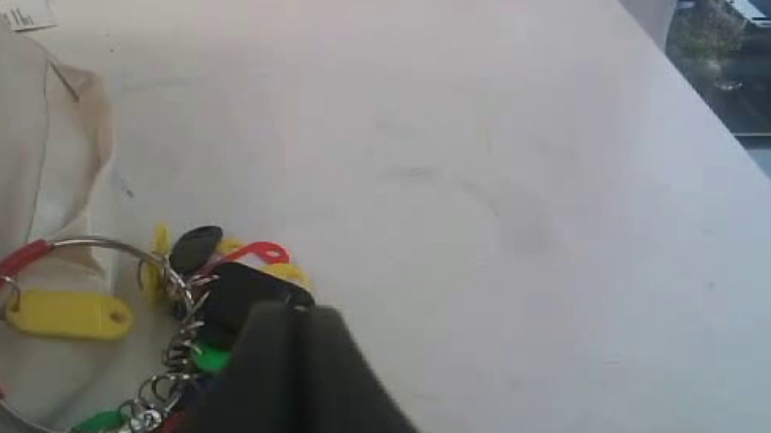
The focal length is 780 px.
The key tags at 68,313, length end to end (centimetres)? Looks like 5.0 cm.
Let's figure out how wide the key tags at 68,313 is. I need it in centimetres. Around 1.9 cm, I'd say.
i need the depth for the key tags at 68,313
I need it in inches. 12.6 in from the camera.
